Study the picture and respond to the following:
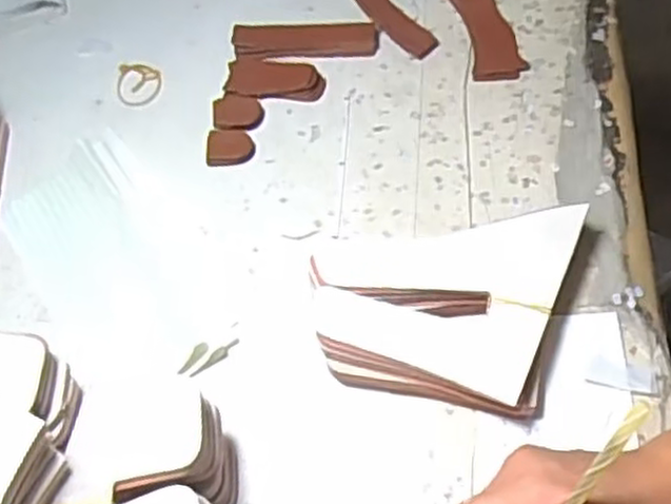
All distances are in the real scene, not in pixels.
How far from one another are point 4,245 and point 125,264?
10.4 centimetres

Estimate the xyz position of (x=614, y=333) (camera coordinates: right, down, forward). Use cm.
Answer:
(18.8, 5.5, 51.5)

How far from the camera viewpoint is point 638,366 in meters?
0.500

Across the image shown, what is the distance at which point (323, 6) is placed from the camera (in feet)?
2.352

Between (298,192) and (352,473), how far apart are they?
0.224m

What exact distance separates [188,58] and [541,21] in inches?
12.43

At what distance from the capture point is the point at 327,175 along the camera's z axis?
61.3 cm

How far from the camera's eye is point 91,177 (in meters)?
0.612

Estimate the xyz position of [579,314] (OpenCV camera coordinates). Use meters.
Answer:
(0.167, 0.043, 0.523)

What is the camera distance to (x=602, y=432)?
479 mm

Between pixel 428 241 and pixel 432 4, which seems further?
pixel 432 4

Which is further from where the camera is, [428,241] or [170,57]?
[170,57]

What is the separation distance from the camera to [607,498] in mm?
393

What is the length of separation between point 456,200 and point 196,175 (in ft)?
0.676

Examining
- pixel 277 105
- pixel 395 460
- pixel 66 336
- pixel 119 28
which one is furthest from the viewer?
pixel 119 28

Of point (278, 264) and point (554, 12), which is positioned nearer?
point (278, 264)

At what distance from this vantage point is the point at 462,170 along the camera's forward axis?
0.600 meters

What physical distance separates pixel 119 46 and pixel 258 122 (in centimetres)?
16.2

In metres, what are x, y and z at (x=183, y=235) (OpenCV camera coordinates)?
(-0.114, -0.012, 0.589)

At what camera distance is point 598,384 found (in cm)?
49.1

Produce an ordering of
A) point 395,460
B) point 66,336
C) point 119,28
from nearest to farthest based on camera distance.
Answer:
point 395,460
point 66,336
point 119,28

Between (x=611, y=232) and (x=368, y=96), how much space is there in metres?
0.229

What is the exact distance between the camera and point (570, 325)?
51.9 cm
